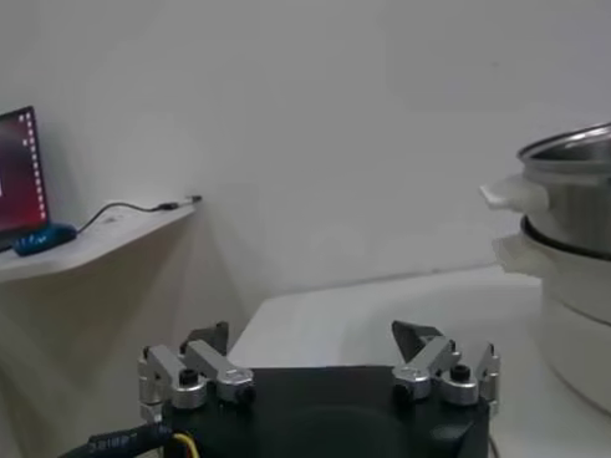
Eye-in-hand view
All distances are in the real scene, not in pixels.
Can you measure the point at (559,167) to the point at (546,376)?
0.222 meters
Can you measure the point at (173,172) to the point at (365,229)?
0.380 meters
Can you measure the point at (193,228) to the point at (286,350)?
0.344 meters
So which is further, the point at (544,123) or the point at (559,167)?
The point at (544,123)
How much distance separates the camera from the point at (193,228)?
0.798 meters
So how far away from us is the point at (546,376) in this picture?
0.411 meters
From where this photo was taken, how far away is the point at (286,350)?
0.571 meters
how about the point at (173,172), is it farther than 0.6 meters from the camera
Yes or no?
Yes
